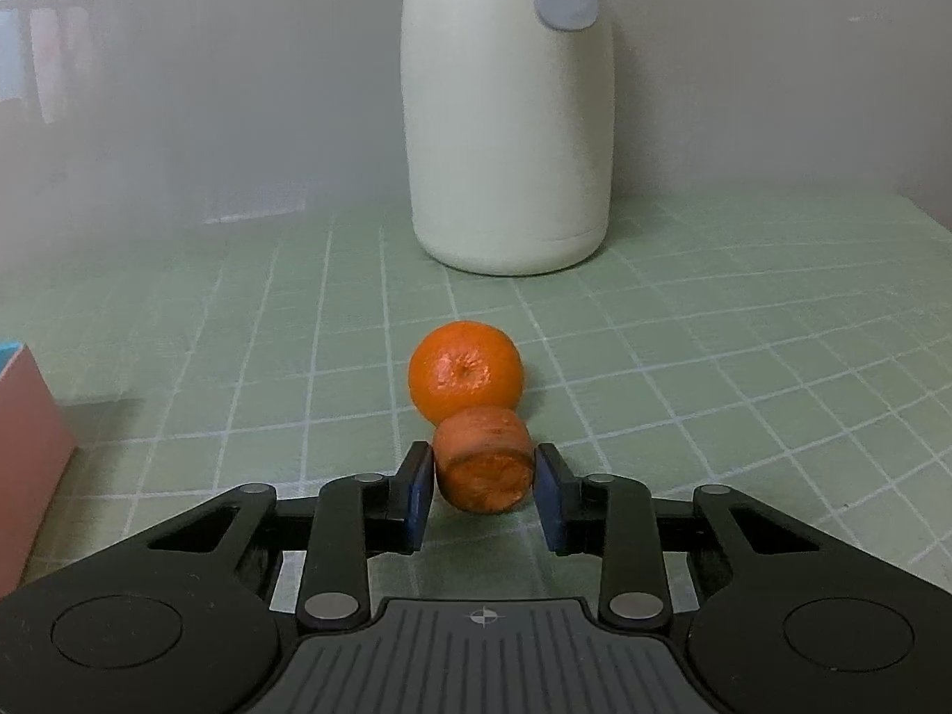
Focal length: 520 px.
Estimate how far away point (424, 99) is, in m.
0.253
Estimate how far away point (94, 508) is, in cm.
15.3
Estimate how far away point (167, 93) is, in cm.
29.8
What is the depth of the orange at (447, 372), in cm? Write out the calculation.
Real span ≈ 3.9 cm
Edge pixels: (408, 381), (519, 358)
Span in pixels = √((519 - 408)² + (381 - 358)²) = 113 px
Depth = focal length × real span / span in pixels = 520 × 3.9 / 113 = 17.9 cm
